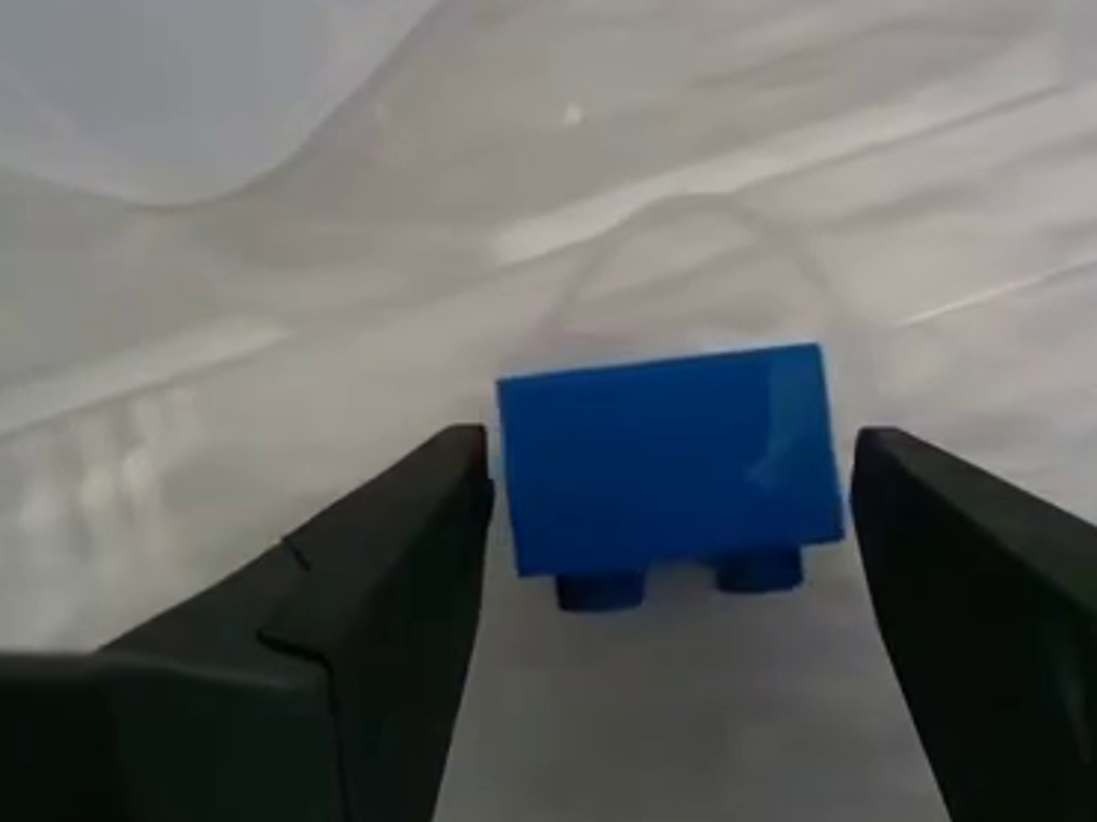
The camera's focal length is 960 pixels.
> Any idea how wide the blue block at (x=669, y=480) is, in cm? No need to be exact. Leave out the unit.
2
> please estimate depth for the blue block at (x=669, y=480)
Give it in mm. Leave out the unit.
102
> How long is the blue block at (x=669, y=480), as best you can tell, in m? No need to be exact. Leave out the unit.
0.04
